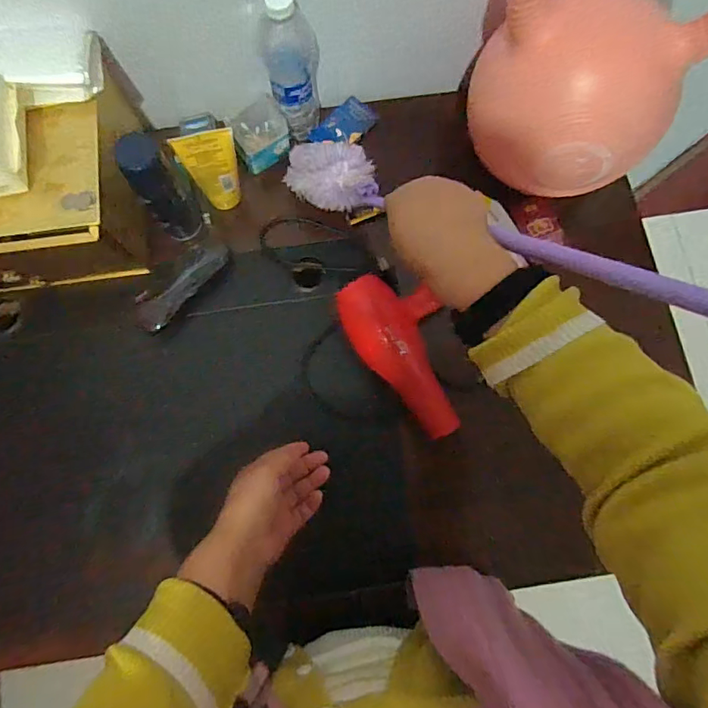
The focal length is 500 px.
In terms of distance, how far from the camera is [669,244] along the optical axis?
2.354 ft

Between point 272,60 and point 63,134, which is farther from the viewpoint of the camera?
point 272,60

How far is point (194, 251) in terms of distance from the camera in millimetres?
661

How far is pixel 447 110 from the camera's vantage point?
2.646ft

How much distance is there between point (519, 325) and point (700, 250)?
0.49m

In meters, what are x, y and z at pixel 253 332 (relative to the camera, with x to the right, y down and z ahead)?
(-0.143, -0.033, 0.684)

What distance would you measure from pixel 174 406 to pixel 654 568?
1.790ft

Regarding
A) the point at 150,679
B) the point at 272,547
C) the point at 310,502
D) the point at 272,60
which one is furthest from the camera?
the point at 272,60

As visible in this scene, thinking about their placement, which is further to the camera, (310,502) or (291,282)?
(291,282)

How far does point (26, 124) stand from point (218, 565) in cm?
52.1

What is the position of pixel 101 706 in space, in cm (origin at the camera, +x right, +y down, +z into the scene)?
(-15.3, 20.9, 30.6)

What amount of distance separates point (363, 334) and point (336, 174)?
0.645ft

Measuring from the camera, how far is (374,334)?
1.999 feet

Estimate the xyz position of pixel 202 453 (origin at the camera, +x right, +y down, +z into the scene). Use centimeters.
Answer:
(-20.3, 13.0, 65.8)

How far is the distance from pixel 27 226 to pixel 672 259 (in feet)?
2.72

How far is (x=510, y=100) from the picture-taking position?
576 mm

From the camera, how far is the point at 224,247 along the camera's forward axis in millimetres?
671

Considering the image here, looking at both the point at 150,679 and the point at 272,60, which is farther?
the point at 272,60

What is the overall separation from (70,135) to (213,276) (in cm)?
23.6

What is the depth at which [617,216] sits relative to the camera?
752 millimetres

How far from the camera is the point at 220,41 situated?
0.83m

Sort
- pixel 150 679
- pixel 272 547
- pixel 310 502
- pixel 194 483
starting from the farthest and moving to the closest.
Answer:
1. pixel 194 483
2. pixel 310 502
3. pixel 272 547
4. pixel 150 679

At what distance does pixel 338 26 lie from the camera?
86.8cm
